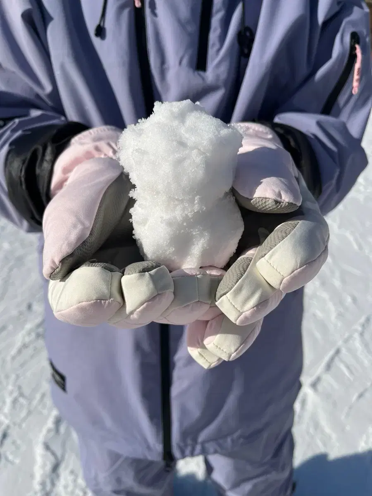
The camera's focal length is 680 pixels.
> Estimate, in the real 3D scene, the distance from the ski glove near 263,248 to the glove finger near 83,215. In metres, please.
Around 0.136 metres, point to point.
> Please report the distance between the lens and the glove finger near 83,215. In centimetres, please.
Depth: 50.9 centimetres.
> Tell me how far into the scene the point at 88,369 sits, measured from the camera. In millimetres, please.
The depth is 646 millimetres.
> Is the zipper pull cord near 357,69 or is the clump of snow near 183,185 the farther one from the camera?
The zipper pull cord is further away.
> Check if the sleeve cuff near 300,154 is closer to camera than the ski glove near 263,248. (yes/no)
No.
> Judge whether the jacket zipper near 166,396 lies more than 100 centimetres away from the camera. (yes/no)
No.
